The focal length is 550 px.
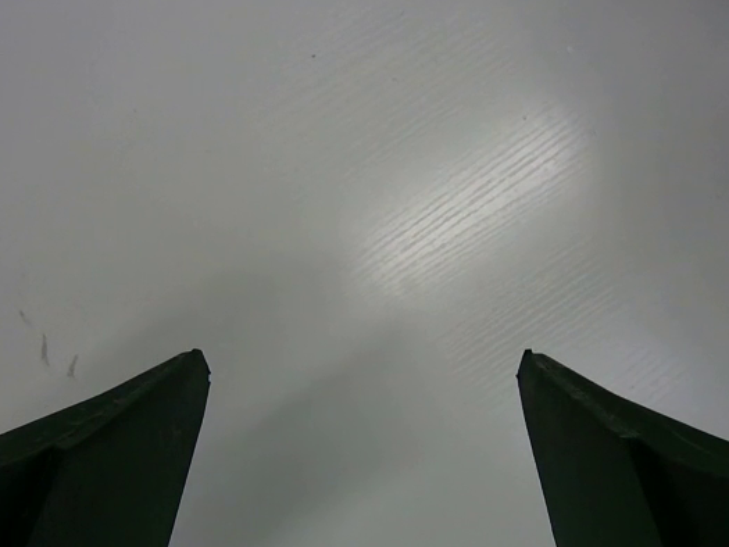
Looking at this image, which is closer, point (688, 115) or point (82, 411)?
point (82, 411)

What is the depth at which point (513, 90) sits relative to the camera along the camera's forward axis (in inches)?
12.38

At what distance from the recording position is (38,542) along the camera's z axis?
77 mm

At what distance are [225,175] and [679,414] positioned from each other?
303mm

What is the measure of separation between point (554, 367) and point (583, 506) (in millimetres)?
35

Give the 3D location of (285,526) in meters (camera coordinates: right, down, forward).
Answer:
(-0.045, 0.146, 0.307)

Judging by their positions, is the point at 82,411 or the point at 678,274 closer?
the point at 82,411

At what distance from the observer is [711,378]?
31.9 centimetres

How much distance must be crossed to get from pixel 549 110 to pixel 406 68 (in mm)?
86

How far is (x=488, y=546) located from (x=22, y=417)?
0.274m

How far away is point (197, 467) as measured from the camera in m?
0.305

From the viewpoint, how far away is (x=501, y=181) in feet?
1.030

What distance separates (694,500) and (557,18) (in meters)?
0.315

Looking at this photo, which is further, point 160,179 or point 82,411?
point 160,179

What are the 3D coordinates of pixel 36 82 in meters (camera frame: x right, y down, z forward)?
(-0.177, -0.103, 0.303)

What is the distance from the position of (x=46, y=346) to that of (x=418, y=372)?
0.207m

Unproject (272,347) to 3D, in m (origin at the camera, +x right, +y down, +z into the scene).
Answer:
(-0.051, 0.042, 0.308)

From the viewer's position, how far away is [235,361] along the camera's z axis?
1.007 ft

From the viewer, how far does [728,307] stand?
319 mm

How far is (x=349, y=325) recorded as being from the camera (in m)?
0.310

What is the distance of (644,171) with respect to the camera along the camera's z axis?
0.318 meters
